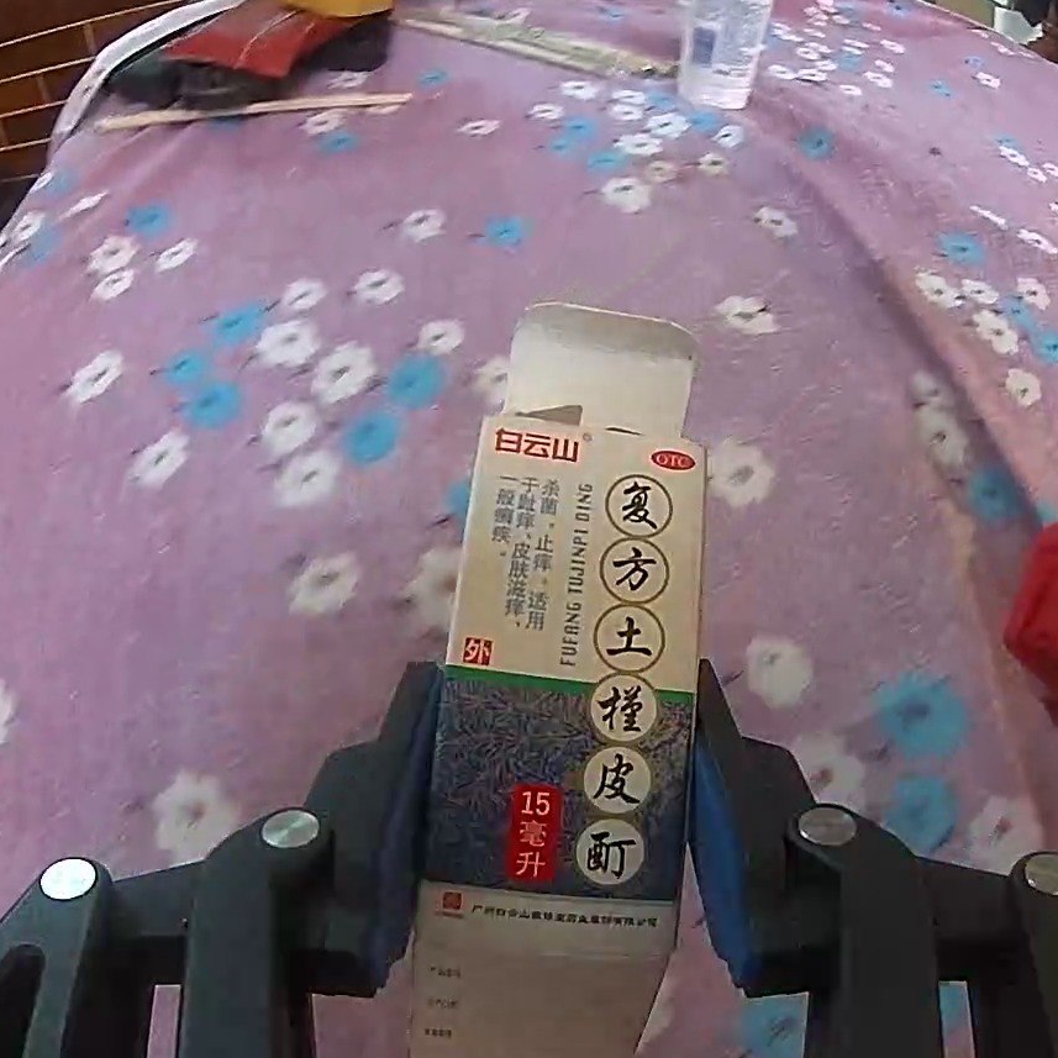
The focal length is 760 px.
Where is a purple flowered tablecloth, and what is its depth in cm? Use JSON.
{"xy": [442, 221], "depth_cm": 31.8}
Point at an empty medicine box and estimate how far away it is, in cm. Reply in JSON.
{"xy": [578, 653], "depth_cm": 10.0}
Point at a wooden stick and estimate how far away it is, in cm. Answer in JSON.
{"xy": [330, 103], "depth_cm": 38.7}
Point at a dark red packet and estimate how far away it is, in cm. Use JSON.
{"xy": [257, 42], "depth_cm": 35.4}
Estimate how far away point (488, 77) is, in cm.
42.2
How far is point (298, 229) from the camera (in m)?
0.311
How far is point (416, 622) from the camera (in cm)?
20.3
